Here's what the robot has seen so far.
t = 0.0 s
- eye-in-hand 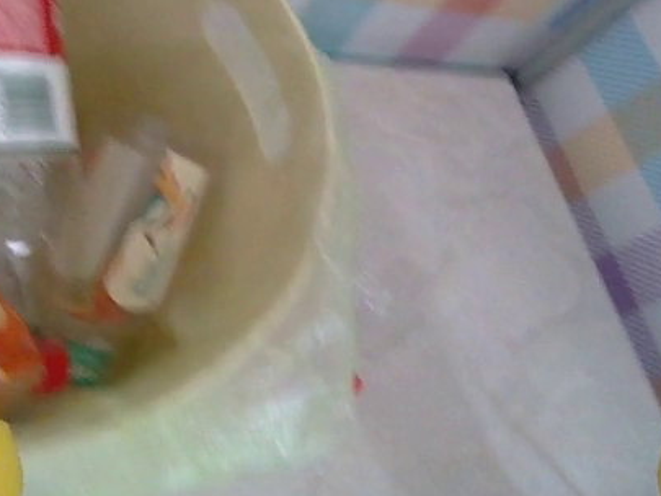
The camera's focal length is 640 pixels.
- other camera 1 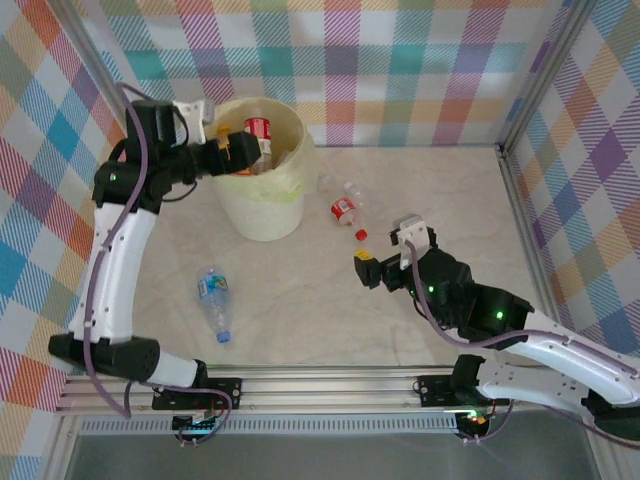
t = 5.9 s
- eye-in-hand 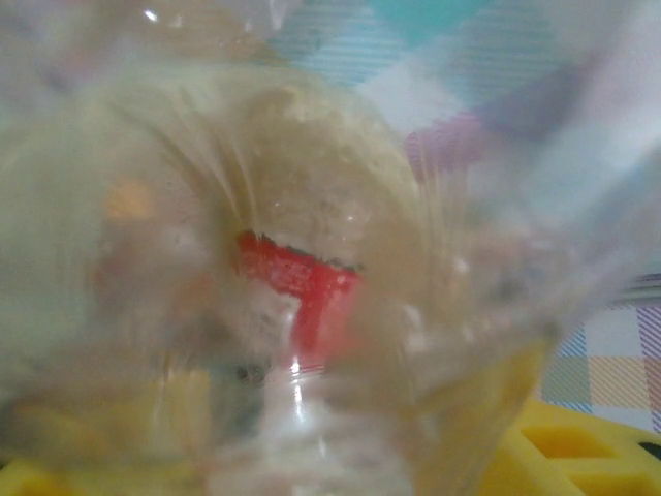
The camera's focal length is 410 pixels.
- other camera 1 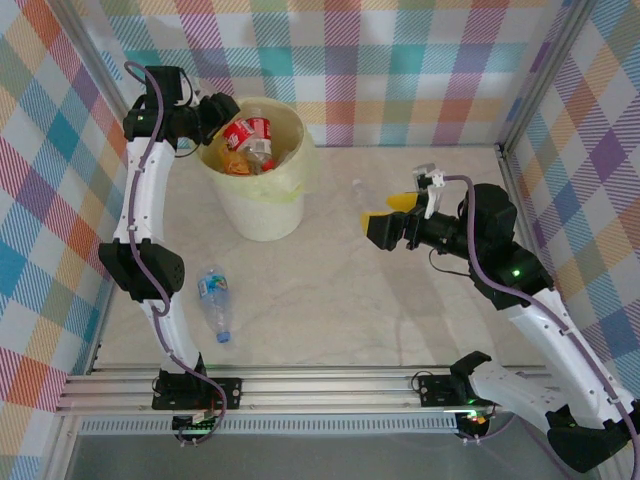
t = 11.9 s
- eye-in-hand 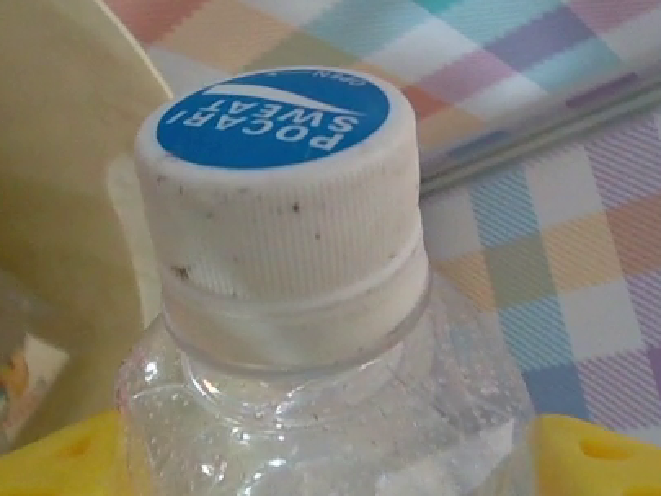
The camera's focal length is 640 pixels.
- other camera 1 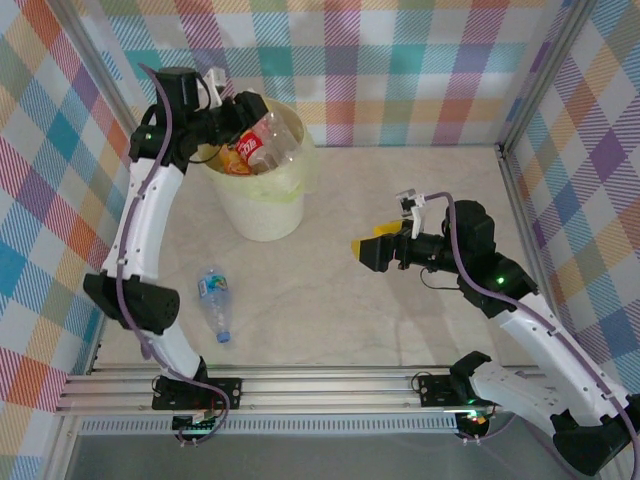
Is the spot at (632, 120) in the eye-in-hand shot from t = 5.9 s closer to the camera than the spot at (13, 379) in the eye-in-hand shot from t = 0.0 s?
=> no
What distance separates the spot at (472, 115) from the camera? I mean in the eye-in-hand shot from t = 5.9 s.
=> 37.6 cm
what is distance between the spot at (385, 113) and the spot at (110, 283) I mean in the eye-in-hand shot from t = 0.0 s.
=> 50.7 cm
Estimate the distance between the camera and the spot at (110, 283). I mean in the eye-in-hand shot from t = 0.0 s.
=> 30.4 cm
